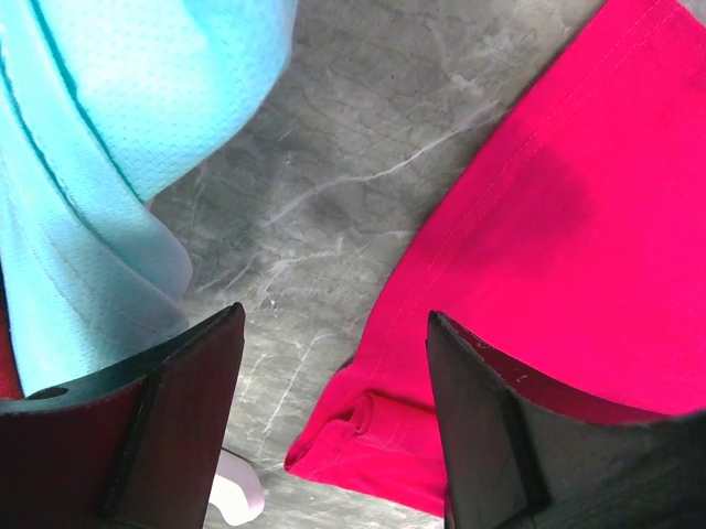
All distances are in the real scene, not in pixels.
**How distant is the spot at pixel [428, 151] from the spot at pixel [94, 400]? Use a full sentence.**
The distance separating the spot at pixel [94, 400] and the spot at pixel [428, 151] is roughly 5.8 inches.

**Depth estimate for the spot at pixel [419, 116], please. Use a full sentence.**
The range from the camera to the spot at pixel [419, 116] is 6.7 inches.

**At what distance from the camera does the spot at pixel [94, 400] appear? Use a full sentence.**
Relative to the camera, the spot at pixel [94, 400] sits at a depth of 2.7 inches.

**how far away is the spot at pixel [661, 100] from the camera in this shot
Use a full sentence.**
Measured from the camera, the spot at pixel [661, 100] is 6.3 inches away.

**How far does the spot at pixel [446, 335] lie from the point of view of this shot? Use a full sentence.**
The camera sees the spot at pixel [446, 335] at a depth of 4.8 inches.

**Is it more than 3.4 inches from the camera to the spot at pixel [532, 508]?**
no

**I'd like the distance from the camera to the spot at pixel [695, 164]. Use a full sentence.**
The camera is separated from the spot at pixel [695, 164] by 6.7 inches.

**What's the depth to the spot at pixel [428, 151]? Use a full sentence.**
The depth of the spot at pixel [428, 151] is 6.9 inches.

